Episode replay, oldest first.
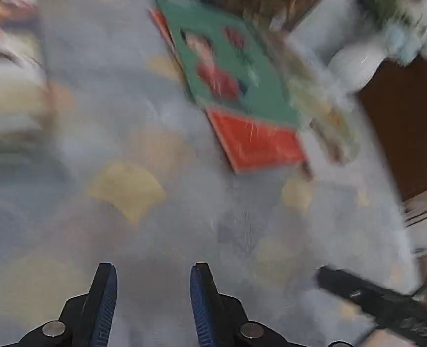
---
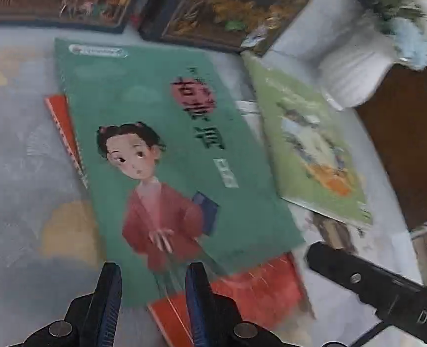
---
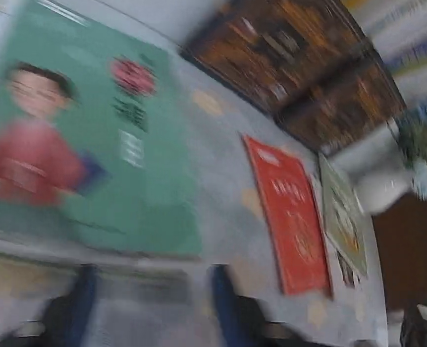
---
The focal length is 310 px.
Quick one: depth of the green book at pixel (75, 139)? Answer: 17.7 cm.
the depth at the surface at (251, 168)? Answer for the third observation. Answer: 40.8 cm.
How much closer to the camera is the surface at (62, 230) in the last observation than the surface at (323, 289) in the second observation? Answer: 11.2 cm.
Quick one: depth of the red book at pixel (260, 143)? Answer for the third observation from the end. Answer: 31.0 cm.
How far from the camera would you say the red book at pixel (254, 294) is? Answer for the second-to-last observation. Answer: 20.4 cm.
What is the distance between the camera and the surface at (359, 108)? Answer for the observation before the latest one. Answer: 59.6 cm.
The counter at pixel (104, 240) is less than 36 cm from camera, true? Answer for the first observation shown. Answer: Yes.
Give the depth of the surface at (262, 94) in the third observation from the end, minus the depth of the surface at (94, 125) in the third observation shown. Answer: 16.5 cm.
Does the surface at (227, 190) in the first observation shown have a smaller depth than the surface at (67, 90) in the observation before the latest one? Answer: No.
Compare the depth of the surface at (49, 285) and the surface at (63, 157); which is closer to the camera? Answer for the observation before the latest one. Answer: The surface at (49, 285).
